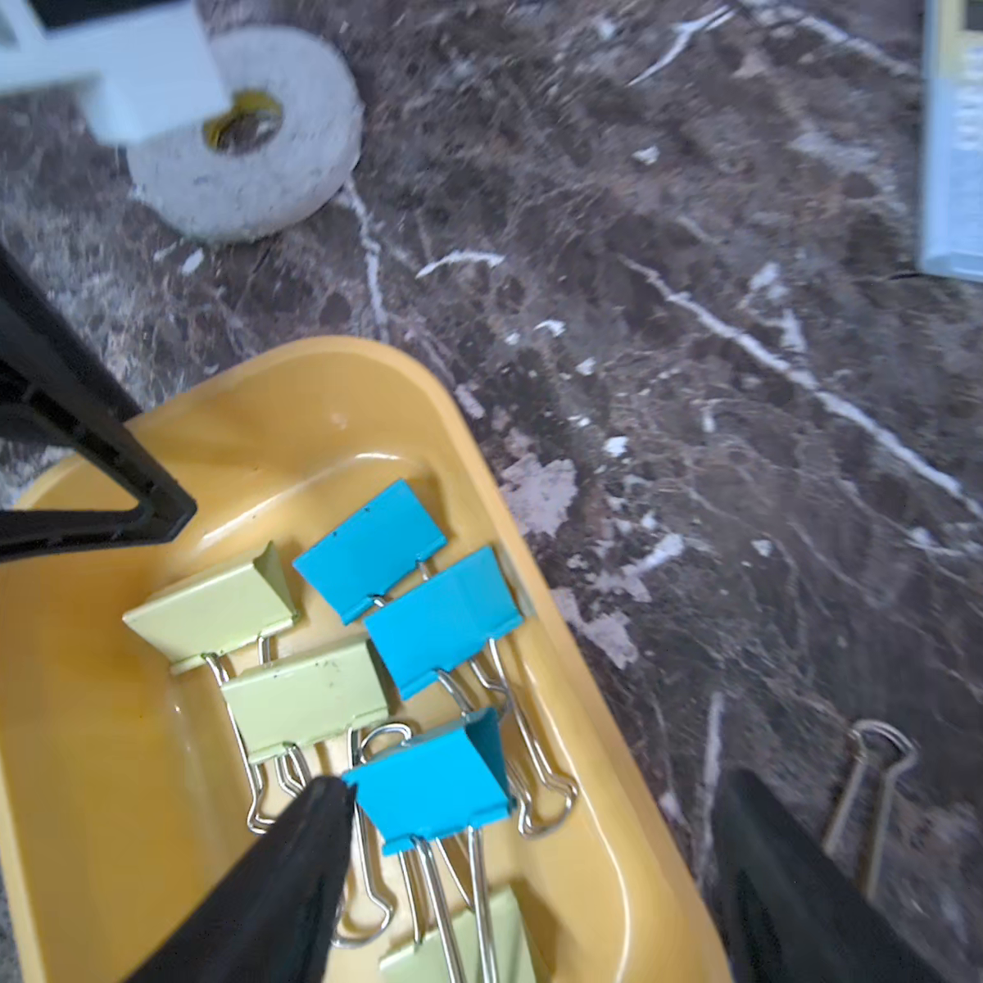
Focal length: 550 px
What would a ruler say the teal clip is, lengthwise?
5.0 cm
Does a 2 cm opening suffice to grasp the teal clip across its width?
no
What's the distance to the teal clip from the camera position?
17.8 cm
